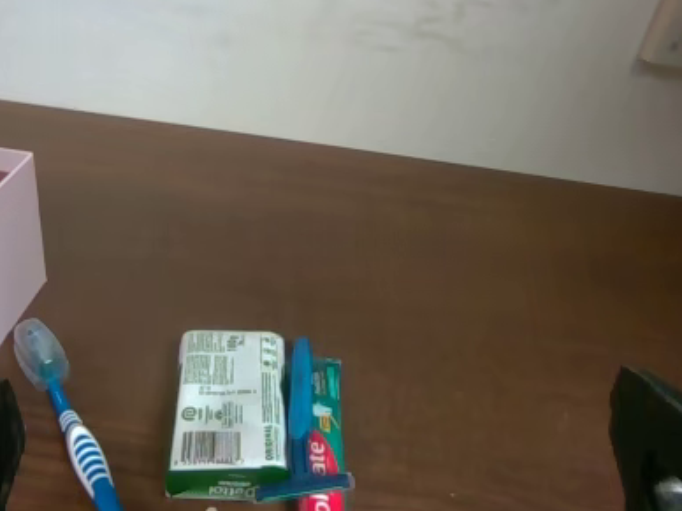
Input: Does the left half of the photo contain less or more of the blue toothbrush near <39, 352> than the right half?
Output: More.
Input: Would a right-to-left scan of this photo reach the toothpaste tube near <320, 455> before the blue toothbrush near <39, 352>?
Output: Yes.
